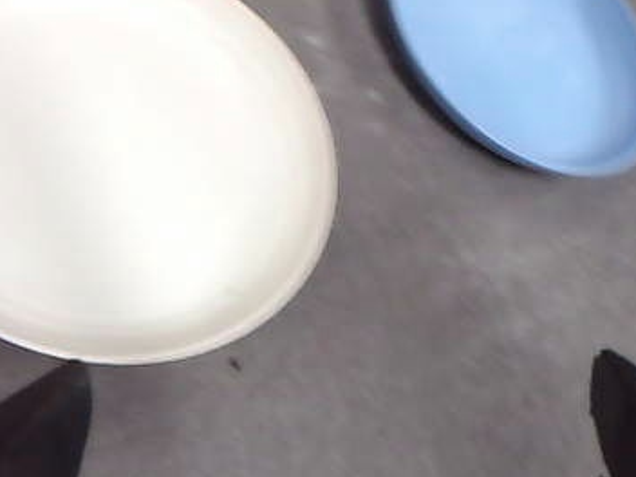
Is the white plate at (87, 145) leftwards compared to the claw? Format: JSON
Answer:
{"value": true}
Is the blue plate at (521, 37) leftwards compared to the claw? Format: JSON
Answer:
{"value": false}
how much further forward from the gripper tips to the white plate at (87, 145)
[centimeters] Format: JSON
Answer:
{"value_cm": 24.7}
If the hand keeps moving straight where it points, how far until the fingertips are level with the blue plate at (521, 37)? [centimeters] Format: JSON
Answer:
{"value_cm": 43.2}
